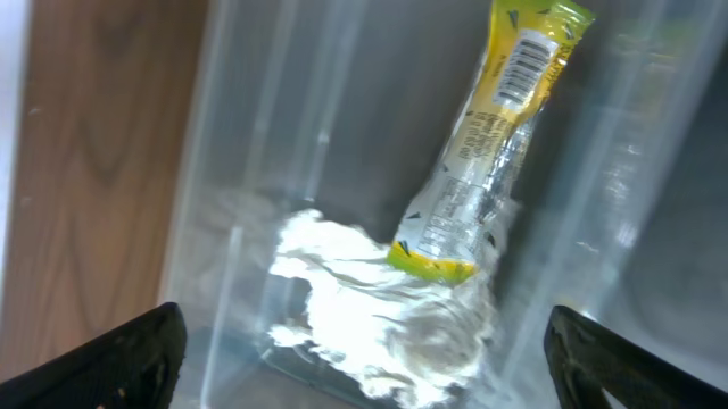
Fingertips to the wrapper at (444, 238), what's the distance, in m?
roughly 0.099 m
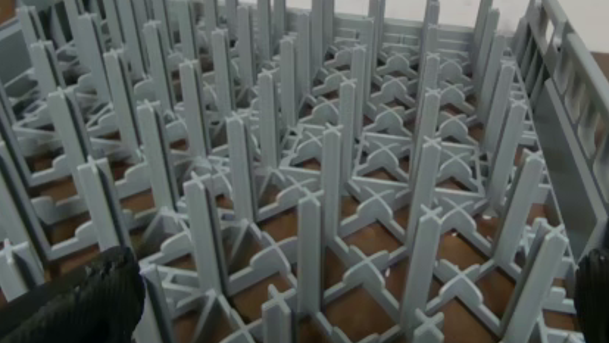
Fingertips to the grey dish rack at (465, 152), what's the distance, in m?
roughly 0.301 m
